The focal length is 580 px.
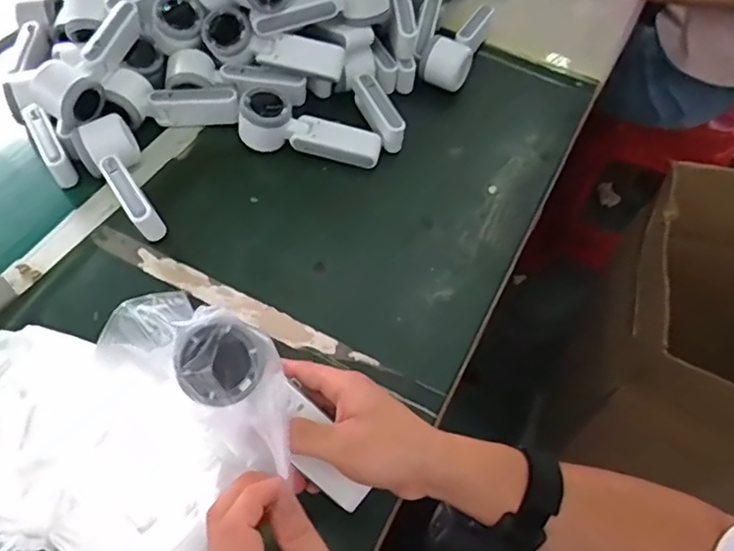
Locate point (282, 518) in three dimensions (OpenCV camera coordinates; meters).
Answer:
(-0.049, 0.142, 0.336)

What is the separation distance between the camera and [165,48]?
0.72 m

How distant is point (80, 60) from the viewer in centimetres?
63.9

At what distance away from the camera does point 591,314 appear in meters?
1.50

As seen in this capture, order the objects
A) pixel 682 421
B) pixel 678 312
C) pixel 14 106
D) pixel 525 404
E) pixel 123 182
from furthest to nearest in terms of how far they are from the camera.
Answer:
1. pixel 525 404
2. pixel 678 312
3. pixel 682 421
4. pixel 14 106
5. pixel 123 182

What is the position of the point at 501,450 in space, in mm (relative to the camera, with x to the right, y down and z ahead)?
(93, 122, 401)

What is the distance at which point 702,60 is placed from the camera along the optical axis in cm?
104.6

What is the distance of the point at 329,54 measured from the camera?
694mm

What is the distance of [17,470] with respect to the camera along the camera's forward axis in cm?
41.4

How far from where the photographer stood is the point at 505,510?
15.45 inches

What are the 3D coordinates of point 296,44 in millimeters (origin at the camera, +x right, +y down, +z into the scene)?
(-85, -278, 695)

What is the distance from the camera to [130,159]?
0.65 meters

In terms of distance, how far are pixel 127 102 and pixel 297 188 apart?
0.744ft

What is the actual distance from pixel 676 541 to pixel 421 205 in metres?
0.39

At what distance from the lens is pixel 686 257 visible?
1.14 meters

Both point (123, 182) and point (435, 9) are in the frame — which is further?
point (435, 9)

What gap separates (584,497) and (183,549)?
28.0cm

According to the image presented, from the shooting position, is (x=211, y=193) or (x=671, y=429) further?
(x=671, y=429)

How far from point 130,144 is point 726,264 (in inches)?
42.22

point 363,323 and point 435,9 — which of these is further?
point 435,9

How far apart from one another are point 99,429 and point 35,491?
2.17 inches

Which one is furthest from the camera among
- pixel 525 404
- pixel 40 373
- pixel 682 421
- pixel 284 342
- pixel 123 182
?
pixel 525 404

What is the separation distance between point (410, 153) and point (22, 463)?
50.8 centimetres
